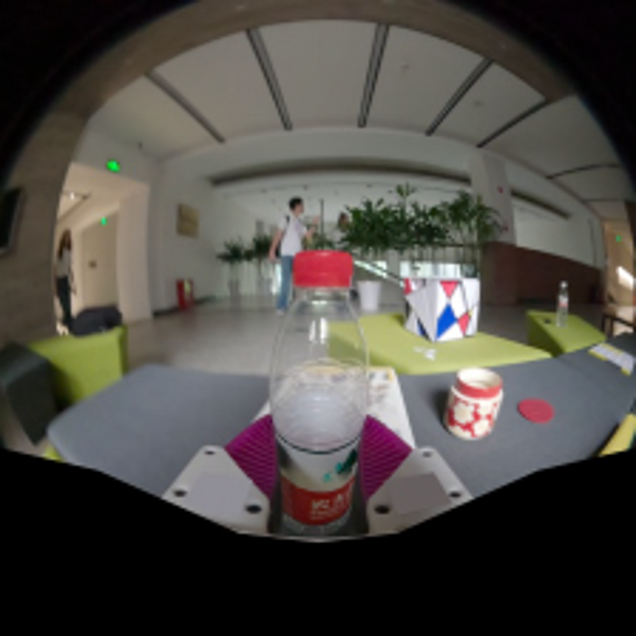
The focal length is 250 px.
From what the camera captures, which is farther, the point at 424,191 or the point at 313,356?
the point at 424,191

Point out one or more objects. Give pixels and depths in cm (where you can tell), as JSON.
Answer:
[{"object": "red-and-white cup", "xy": [475, 401], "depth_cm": 28.2}, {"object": "clear plastic bottle", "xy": [319, 398]}, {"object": "grey desk", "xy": [171, 421], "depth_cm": 36.4}]

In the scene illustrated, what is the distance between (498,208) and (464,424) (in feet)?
15.651

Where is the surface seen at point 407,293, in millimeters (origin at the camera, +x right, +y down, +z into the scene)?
(333, -87, 888)

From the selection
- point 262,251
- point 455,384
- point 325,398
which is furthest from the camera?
point 262,251

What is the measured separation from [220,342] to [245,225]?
20.236 ft

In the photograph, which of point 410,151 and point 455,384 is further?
point 410,151

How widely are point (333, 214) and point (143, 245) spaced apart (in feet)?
18.044

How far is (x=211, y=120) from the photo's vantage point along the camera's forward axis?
256.3 centimetres

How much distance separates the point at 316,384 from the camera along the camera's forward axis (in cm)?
10.5

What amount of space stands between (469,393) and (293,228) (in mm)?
3684

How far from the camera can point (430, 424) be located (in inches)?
13.85

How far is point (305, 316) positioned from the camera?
11.0 centimetres

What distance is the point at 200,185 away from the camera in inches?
187.40

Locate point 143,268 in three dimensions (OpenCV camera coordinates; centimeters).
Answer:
(-306.2, -85.3, 347.9)

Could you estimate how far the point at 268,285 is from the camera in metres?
6.401

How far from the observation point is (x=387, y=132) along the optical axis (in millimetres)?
3189

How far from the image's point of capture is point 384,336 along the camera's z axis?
86.7 cm
